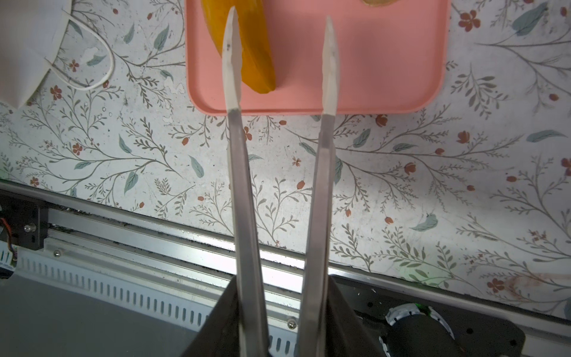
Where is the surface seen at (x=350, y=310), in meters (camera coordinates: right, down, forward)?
(0.023, 0.045, 0.070)

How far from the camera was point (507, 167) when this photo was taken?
0.199m

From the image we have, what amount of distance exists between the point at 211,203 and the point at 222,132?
3.37 inches

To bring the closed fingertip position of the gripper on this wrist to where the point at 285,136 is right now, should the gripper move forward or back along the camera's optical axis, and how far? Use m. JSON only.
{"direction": "forward", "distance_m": 0.137}

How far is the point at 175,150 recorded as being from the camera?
0.836 ft

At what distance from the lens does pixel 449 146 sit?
0.674ft

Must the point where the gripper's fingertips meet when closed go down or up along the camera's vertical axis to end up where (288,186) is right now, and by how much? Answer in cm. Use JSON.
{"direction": "up", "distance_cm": 3.6}

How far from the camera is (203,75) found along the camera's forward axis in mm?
238

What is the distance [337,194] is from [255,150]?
0.351ft

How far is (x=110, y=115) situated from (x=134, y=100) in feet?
0.136

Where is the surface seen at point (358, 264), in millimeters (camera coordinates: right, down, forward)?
(86, 98, 230)

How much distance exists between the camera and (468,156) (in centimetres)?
20.4

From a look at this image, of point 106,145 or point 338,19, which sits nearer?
point 338,19

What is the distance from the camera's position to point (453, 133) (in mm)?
204

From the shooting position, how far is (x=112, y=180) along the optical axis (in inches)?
10.77

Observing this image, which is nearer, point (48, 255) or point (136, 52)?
point (136, 52)

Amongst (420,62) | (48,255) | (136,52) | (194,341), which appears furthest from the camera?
(48,255)

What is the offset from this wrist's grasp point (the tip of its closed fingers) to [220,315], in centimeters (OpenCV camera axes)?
(-2.1, -0.5, -2.5)

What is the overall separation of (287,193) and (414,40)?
19.7 centimetres

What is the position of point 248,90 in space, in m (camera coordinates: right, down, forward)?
(-0.041, -0.090, 0.231)

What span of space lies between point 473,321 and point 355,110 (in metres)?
0.241

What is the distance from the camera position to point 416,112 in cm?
20.7

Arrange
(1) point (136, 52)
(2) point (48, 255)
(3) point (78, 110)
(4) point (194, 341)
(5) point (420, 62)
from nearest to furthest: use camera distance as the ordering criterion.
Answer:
(4) point (194, 341) → (5) point (420, 62) → (1) point (136, 52) → (3) point (78, 110) → (2) point (48, 255)

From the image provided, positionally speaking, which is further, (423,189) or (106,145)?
(106,145)

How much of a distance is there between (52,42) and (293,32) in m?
0.330

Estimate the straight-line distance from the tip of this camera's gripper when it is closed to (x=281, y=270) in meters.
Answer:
0.162

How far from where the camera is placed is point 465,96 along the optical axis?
199mm
